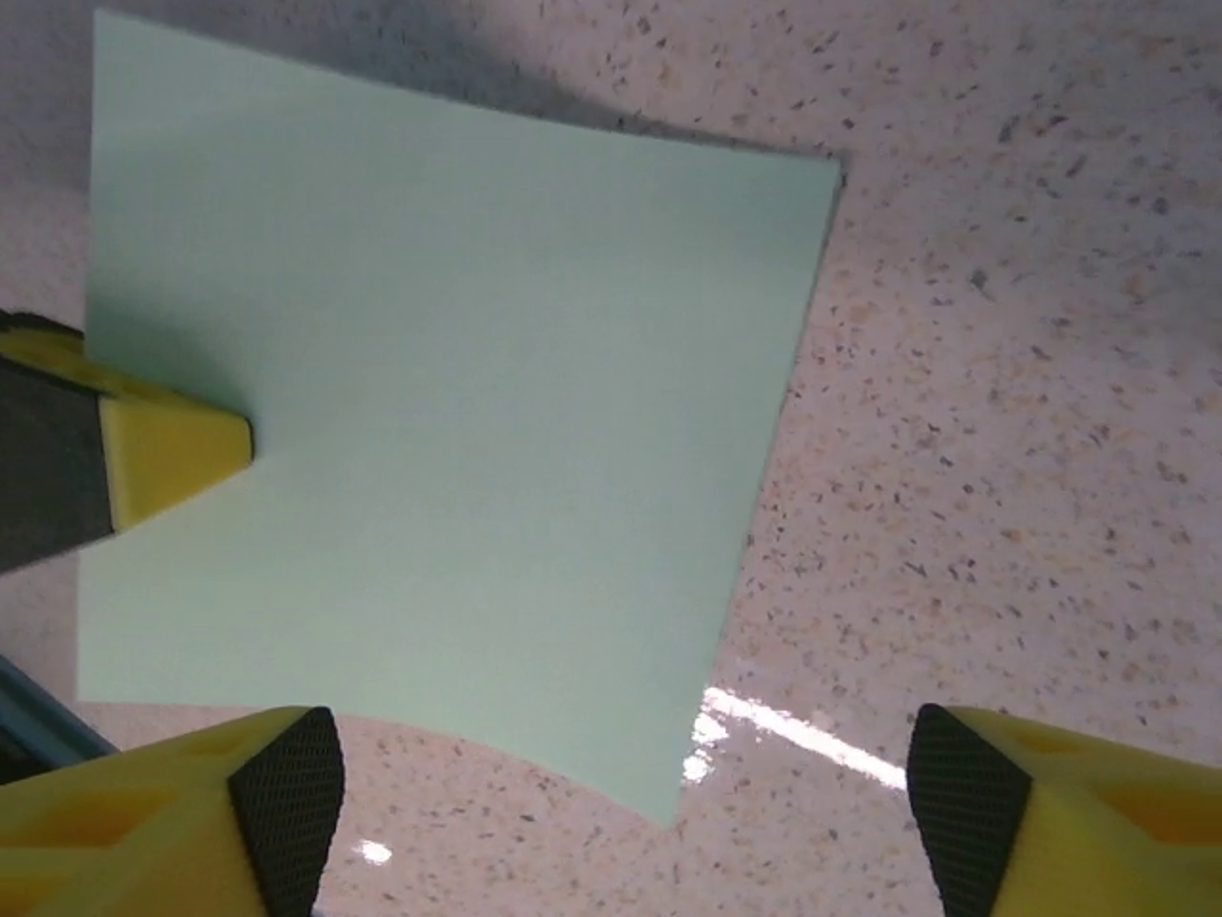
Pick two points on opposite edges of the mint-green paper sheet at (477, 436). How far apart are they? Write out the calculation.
Physical span ≈ 18.8 cm
Endpoints: (96, 358), (754, 494)
Span in pixels = √((754 − 96)² + (494 − 358)²) = 672 px
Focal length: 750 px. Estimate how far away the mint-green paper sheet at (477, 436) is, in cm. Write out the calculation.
Distance from the camera = focal length × physical span / span in pixels = 750 × 18.8 / 672 = 21.0 cm
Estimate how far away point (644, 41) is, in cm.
20.0
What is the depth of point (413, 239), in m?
0.211
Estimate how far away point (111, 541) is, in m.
0.216
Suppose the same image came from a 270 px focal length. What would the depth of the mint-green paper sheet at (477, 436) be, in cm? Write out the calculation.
Distance from the camera = focal length × physical span / span in pixels = 270 × 18.8 / 672 = 7.6 cm
